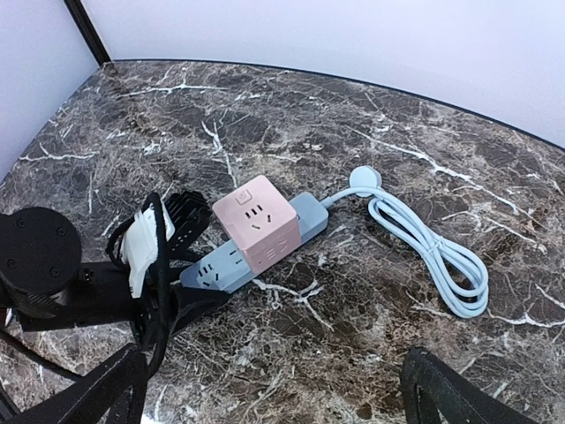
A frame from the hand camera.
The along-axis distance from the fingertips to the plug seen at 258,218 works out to 18 cm.
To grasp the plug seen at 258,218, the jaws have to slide left.
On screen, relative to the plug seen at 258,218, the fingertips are lower.
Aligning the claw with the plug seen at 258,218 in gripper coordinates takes 2 cm left and 3 cm down.
